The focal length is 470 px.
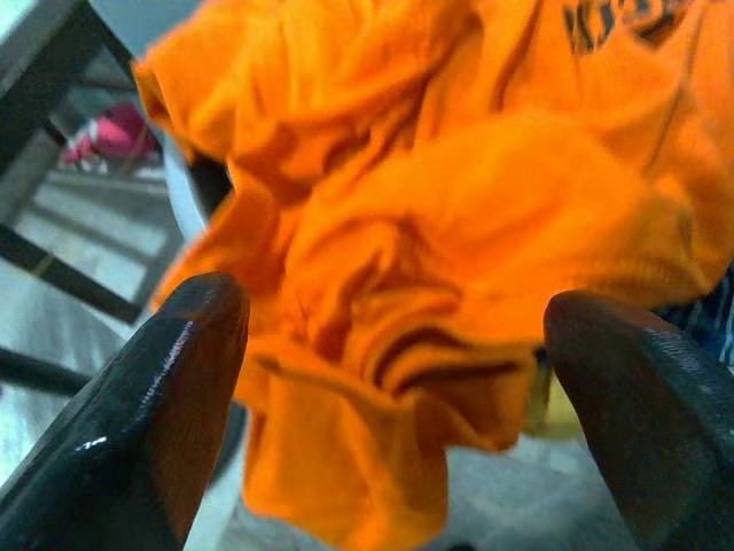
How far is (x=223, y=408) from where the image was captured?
3.48 inches

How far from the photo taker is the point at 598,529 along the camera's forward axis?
642 millimetres

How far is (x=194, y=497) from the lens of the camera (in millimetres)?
75

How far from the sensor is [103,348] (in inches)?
34.45

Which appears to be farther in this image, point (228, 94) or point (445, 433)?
point (228, 94)

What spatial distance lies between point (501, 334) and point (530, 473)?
0.651m

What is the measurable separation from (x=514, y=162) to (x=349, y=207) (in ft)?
0.170

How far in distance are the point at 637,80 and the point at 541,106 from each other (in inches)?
1.21

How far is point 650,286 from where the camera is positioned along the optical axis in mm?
119

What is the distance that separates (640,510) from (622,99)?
0.119 m

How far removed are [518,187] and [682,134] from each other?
0.051 meters

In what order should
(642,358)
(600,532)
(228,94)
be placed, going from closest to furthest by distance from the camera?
(642,358) → (228,94) → (600,532)

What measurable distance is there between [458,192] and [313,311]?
60mm

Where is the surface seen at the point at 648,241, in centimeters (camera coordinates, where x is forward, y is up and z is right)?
(11.5, 0.8, 7.0)

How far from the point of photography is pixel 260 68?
0.204m

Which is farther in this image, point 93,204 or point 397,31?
point 93,204

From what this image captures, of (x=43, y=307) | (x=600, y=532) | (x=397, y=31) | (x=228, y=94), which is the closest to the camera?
(x=397, y=31)

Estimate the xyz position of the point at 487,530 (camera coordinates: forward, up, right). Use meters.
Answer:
(0.657, -0.365, 0.170)

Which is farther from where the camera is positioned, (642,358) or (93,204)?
(93,204)

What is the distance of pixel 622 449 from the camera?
0.076m

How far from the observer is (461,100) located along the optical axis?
6.72 inches

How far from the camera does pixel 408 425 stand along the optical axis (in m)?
0.130

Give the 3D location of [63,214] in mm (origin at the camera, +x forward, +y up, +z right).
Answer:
(1012, 130, -664)
